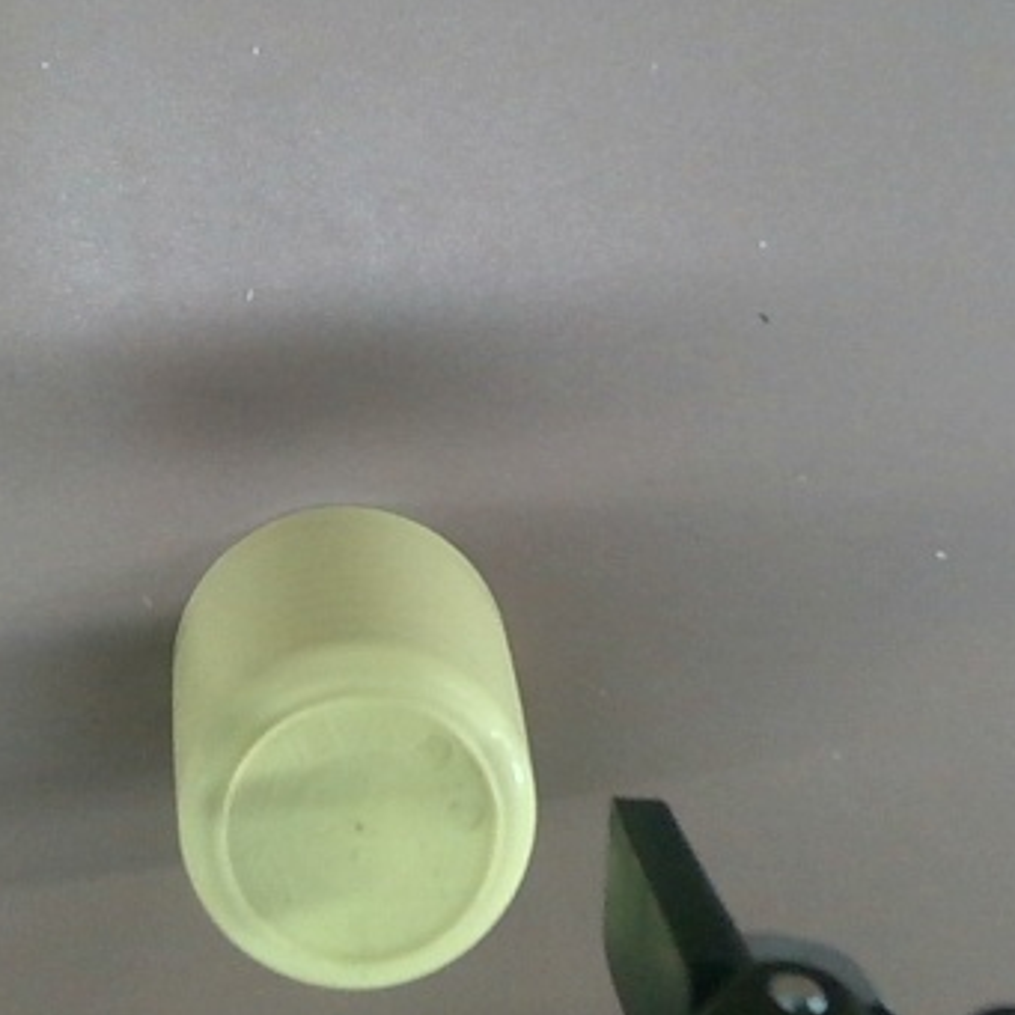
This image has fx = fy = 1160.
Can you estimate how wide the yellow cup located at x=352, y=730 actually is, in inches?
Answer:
2.2 inches
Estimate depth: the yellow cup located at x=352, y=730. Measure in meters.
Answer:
0.177 meters
